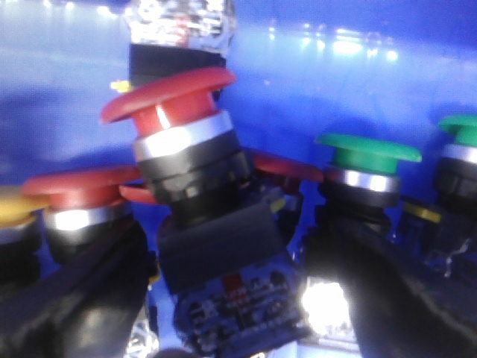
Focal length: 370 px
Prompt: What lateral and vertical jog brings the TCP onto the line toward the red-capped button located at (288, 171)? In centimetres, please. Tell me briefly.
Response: Approximately 1.7 centimetres to the right and 2.8 centimetres up.

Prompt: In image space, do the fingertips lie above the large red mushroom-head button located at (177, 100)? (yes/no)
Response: No.

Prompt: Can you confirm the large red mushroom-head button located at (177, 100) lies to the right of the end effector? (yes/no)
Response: No

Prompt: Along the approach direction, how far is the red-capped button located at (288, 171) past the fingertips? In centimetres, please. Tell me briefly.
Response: About 1.3 centimetres.

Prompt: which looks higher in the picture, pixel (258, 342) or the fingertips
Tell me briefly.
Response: The fingertips are higher in the picture.

